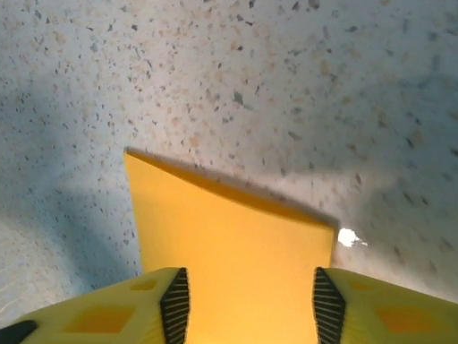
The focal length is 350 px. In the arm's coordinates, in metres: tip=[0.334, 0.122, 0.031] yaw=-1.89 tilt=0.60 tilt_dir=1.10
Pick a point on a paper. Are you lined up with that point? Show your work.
Paper: pixel (236, 240)
Spot straight below the gripper: (294, 238)
Offset right in the picture ≈ -0.023 m
Offset up in the picture ≈ -0.010 m
Picture right, in the arm's axes = (cos(yaw), sin(yaw)) = (cos(-1.89), sin(-1.89)) = (-0.314, -0.949)
Picture up, in the arm's axes = (-sin(yaw), cos(yaw)) = (0.949, -0.314)
Move = offset right · picture right + offset up · picture up = -0.023 · (-0.314, -0.949) + (-0.010) · (0.949, -0.314) = (-0.002, 0.025) m
Goal = tip + move = (0.334, 0.122) + (-0.002, 0.025) = (0.332, 0.147) m
Distance to move = √((-0.002)² + 0.025²) = 0.025 m
Lined up (within 0.02 m)? 0.025 ≥ 0.02, so no
